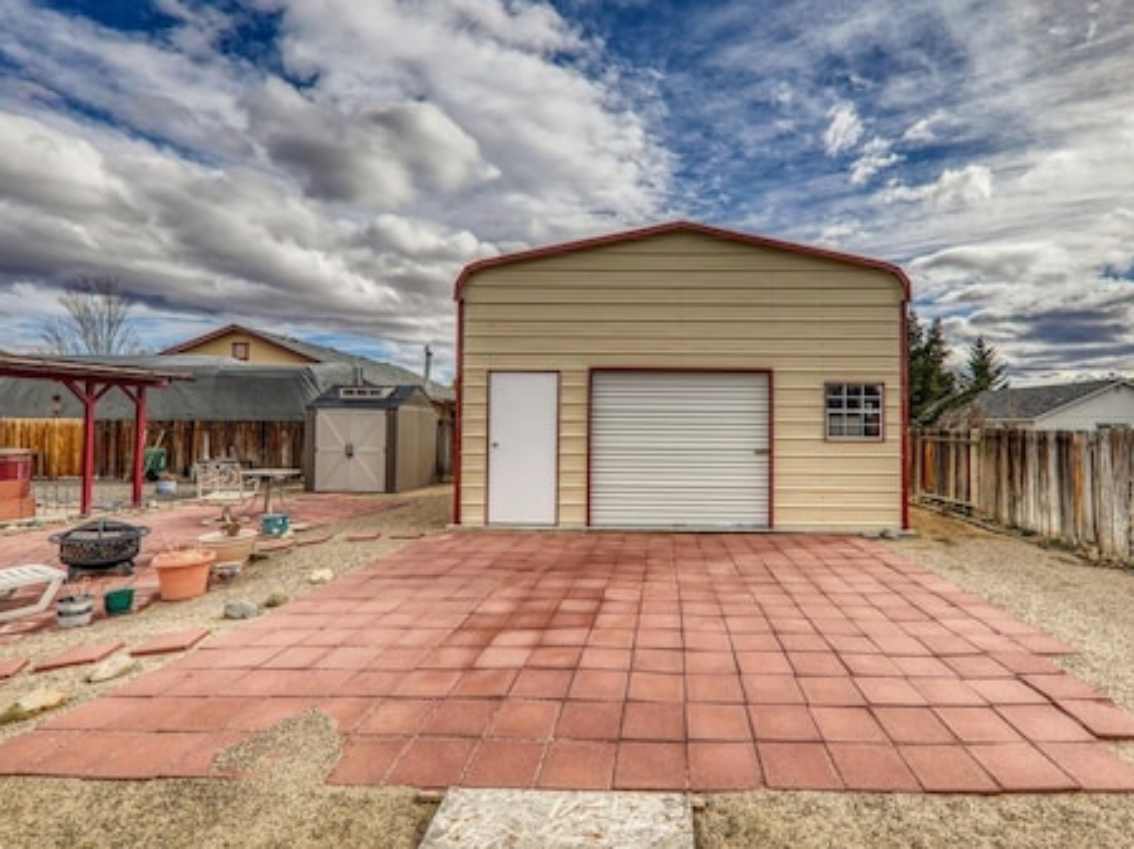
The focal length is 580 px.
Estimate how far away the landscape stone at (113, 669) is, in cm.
352.9
